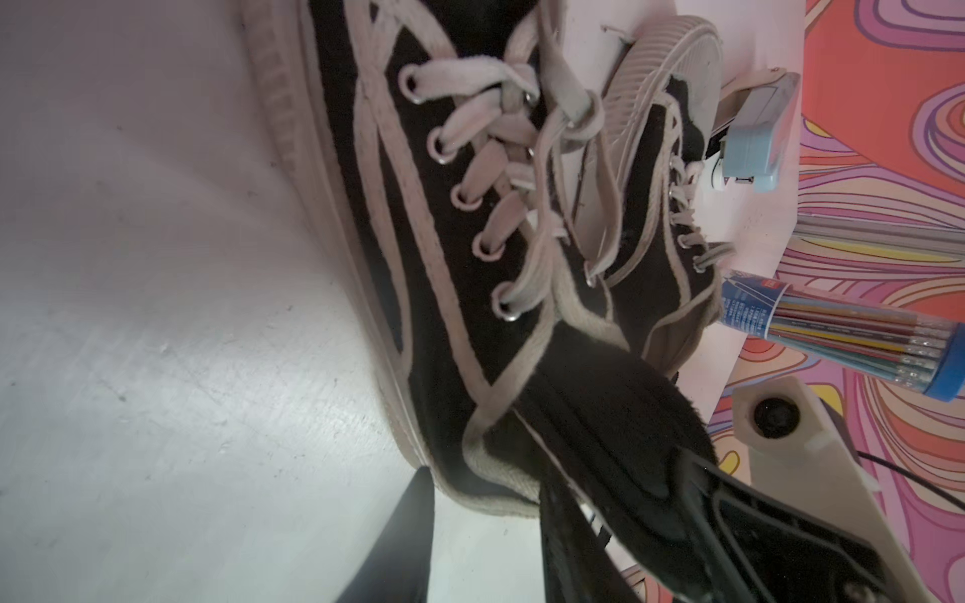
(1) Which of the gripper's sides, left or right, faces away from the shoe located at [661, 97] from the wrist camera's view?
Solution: Left.
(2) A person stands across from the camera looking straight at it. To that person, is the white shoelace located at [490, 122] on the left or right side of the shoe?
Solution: Right.
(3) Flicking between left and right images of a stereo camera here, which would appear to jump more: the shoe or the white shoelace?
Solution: The white shoelace.
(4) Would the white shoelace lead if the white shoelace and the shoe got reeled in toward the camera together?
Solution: Yes.
